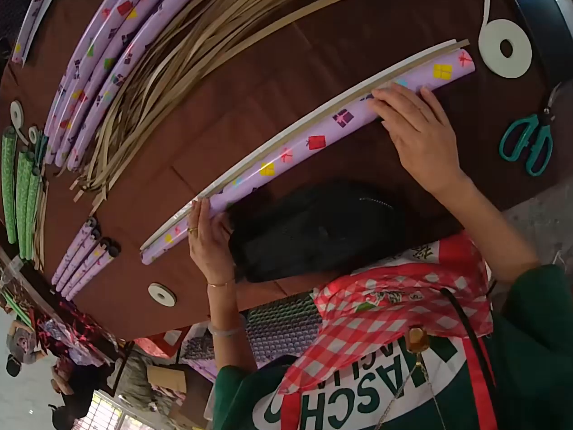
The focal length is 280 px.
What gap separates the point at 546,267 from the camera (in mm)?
238

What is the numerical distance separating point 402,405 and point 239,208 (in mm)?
362

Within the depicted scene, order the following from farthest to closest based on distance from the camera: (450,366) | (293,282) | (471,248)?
(293,282) > (471,248) > (450,366)

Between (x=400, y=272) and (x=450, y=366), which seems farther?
(x=400, y=272)

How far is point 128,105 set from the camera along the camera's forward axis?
1.215 ft

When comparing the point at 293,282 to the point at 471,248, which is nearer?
the point at 471,248

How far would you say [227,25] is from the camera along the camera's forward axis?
0.290 meters

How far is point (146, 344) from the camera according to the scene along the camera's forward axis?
177.0cm

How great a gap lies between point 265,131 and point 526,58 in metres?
0.385

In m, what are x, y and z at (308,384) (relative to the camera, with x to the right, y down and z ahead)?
(0.018, 0.166, 0.235)

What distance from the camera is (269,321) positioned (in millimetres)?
1160

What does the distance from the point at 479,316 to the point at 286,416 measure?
0.675 feet

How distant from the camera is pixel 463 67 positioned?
242 mm

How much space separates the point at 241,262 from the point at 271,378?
205mm

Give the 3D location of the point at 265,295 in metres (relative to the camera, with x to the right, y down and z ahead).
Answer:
(-0.047, 0.170, 0.575)

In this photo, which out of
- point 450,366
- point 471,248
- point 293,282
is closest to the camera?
point 450,366

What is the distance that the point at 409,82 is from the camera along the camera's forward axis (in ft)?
0.912

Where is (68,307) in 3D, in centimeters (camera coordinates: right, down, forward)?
(-106.4, 41.8, 96.8)

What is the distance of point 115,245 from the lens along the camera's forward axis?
24.19 inches

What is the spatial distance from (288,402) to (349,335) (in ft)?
0.319

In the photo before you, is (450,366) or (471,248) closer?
(450,366)

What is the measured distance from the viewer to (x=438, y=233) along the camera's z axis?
40.2cm

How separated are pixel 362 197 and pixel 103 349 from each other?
2.350 m
